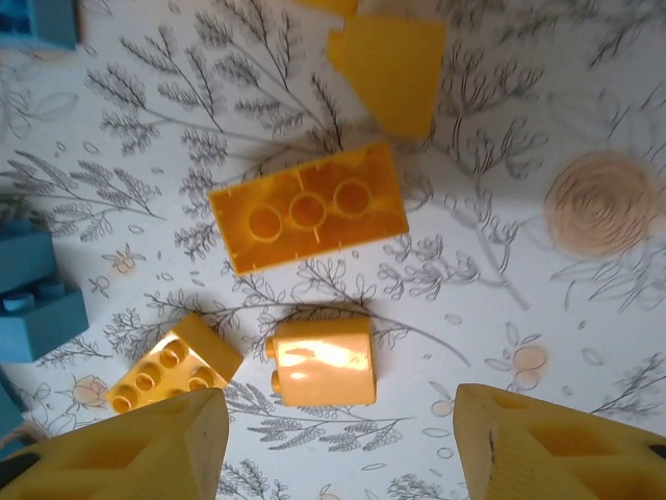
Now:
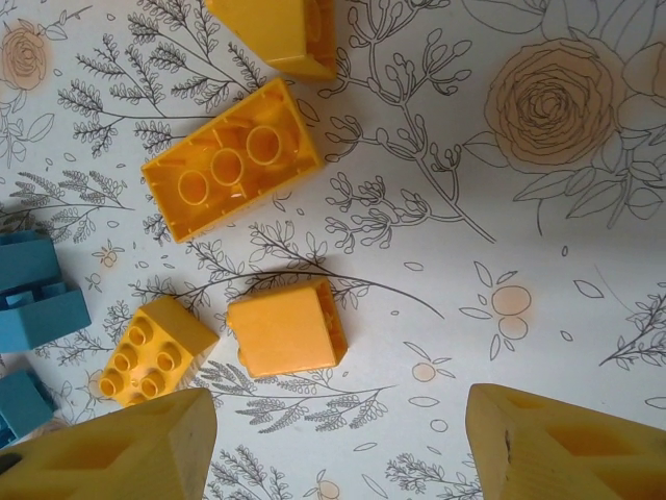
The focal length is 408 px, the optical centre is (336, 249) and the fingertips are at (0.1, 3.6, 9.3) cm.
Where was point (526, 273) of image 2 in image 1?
[547, 338]
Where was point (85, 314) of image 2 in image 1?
[84, 317]
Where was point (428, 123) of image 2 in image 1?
[494, 199]
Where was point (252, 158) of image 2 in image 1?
[337, 208]
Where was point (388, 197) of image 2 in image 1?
[444, 256]
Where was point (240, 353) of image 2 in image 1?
[276, 380]
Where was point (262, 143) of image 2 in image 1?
[350, 196]
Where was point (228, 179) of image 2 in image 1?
[305, 223]
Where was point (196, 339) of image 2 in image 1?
[224, 361]
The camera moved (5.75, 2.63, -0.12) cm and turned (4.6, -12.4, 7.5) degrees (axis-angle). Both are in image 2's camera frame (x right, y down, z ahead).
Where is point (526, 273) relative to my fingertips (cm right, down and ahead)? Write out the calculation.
Same point in image 1: (547, 338)
Lens distortion: small
Corrected for the turn = (547, 338) rotated by (-4.6, 12.4, -7.5) degrees = (696, 350)
Disparity in x = 696 − 526 = 170 px
Pixels from centre = 696 − 336 = 360 px
Depth = (focal length × move right − pixels from centre × move ahead) ÷ disparity = (408 × 5.75 − 360 × (-0.12)) ÷ 170 = (2346 − (-43.2)) ÷ 170 = 2389.2 ÷ 170 = 14.1 cm
Right of the camera = (x − centre x) × depth ÷ focal length = (526 − 336) × 14.1 ÷ 408 = 6.6 cm
Down from the camera = (y − centre y) × depth ÷ focal length = (273 − 249) × 14.1 ÷ 408 = 0.8 cm
Offset = (right, down, depth) − fingertips = (6.6, 0.8, 14.1) − (0.1, 3.6, 9.3) = (6.5, -2.8, 4.8) cm
Is that point where the fingertips would close? no
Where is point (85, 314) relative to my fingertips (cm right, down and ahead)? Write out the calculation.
Same point in image 1: (84, 317)
Lens distortion: small
Corrected for the turn = (84, 317) rotated by (-4.6, 12.4, -7.5) degrees = (201, 367)
Disparity in x = 201 − 85 = 116 px
Pixels from centre = 201 − 336 = -135 px
Depth = (focal length × move right − pixels from centre × move ahead) ÷ disparity = (408 × 5.75 − (-135) × (-0.12)) ÷ 116 = (2346 − 16.2) ÷ 116 = 2329.8 ÷ 116 = 20.1 cm
Right of the camera = (x − centre x) × depth ÷ focal length = (85 − 336) × 20.1 ÷ 408 = -12.4 cm
Down from the camera = (y − centre y) × depth ÷ focal length = (314 − 249) × 20.1 ÷ 408 = 3.2 cm
Offset = (right, down, depth) − fingertips = (-12.4, 3.2, 20.1) − (0.1, 3.6, 9.3) = (-12.5, -0.4, 10.8) cm
Is that point where the fingertips would close? no
